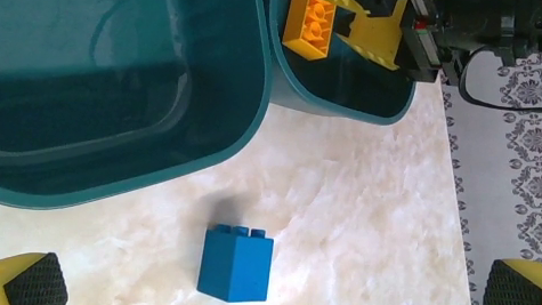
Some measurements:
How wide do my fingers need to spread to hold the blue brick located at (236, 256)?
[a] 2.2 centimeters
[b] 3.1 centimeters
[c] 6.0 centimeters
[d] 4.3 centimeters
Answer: d
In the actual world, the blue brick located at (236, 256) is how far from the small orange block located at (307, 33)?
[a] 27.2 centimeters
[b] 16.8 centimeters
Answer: b
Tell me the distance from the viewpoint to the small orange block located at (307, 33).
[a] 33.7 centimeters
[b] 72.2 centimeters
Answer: a
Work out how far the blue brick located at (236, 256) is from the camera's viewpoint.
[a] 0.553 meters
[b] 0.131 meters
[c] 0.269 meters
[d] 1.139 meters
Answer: c
